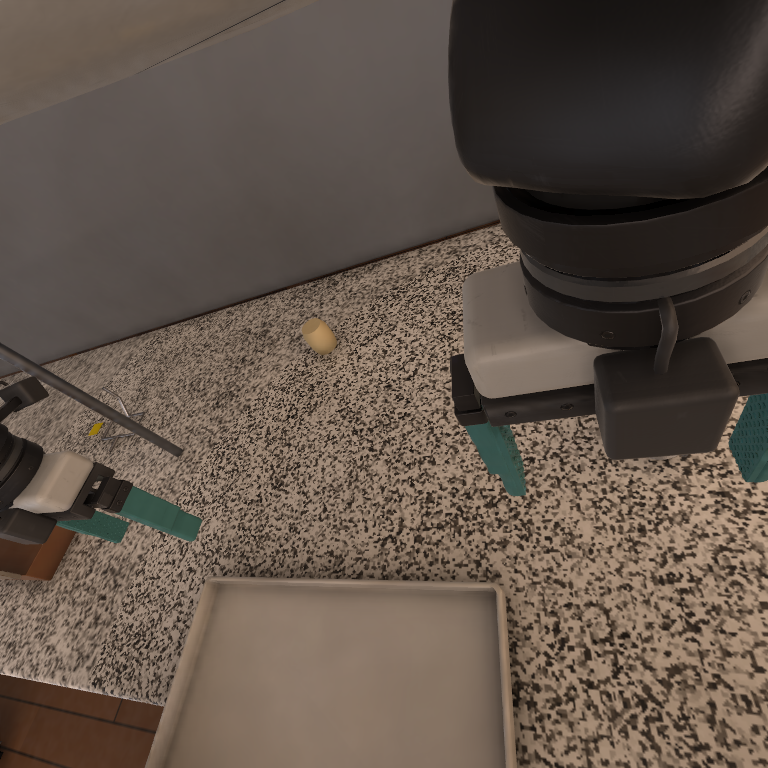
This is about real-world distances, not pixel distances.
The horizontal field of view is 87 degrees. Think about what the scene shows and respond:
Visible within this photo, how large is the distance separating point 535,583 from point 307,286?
852mm

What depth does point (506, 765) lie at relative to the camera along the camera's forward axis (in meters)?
0.373

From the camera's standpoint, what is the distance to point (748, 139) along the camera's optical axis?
62 mm

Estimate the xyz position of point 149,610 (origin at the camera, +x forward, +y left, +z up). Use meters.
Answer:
(0.676, 0.390, -0.377)

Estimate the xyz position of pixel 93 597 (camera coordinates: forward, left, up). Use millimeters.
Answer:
(745, 533, -391)

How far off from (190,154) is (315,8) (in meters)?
0.371

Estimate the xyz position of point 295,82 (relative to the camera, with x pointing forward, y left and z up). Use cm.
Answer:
(70.9, 15.5, 52.6)

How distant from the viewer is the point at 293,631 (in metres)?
0.549

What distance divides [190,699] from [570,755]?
18.87 inches

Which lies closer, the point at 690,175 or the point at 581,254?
the point at 690,175

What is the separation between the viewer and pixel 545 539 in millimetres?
492

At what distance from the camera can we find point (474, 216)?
880mm

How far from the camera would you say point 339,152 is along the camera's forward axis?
798 mm

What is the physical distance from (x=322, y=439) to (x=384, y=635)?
13.13 inches

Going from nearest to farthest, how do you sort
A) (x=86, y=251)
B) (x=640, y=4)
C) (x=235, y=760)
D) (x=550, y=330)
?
(x=640, y=4)
(x=550, y=330)
(x=235, y=760)
(x=86, y=251)

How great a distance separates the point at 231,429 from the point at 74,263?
714 mm

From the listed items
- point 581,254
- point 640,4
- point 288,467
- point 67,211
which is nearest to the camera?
point 640,4

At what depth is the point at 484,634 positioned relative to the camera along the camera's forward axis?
458 mm

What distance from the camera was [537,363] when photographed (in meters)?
0.134

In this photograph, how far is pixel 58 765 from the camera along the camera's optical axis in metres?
1.430

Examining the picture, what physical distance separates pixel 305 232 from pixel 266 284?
21.4 cm

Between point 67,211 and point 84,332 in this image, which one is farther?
point 84,332
